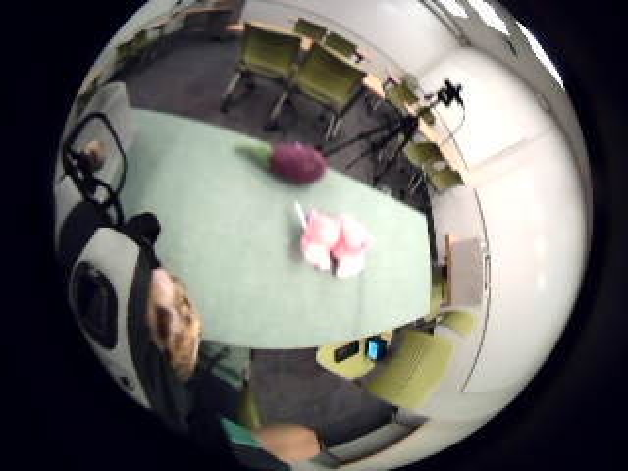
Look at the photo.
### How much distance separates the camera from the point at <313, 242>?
Its depth is about 29.3 cm.

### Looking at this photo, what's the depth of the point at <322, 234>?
Estimated at 28.4 cm.

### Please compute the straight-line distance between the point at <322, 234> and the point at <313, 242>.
roughly 2.7 cm

